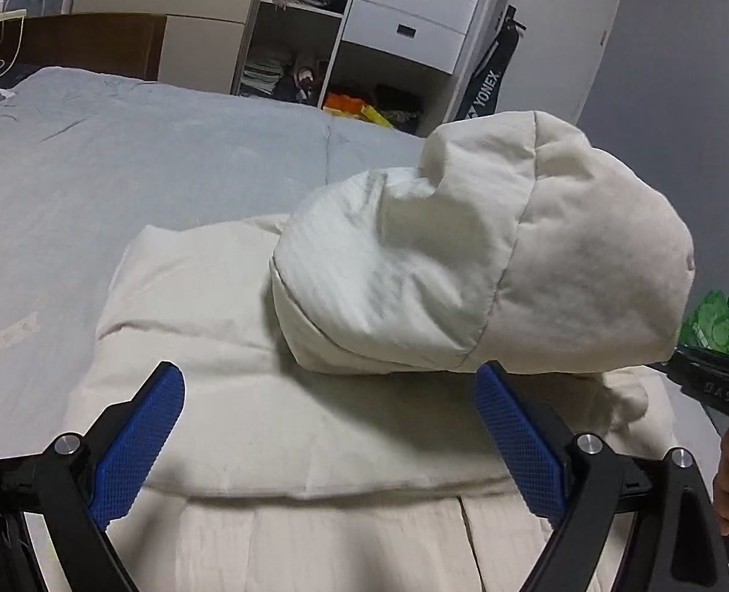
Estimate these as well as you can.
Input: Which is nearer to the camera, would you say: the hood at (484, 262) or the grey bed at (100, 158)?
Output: It looks like the hood is nearer.
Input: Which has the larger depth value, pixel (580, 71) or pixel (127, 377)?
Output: I think pixel (580, 71).
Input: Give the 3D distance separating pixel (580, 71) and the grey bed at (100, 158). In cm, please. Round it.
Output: Looks like 250 cm.
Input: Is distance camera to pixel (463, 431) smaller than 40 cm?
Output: yes
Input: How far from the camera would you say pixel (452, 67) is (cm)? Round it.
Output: It's roughly 134 cm from the lens.
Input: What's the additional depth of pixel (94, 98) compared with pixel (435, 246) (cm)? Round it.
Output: Estimated 44 cm.
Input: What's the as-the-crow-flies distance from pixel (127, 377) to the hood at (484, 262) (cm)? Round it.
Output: I get 20 cm.
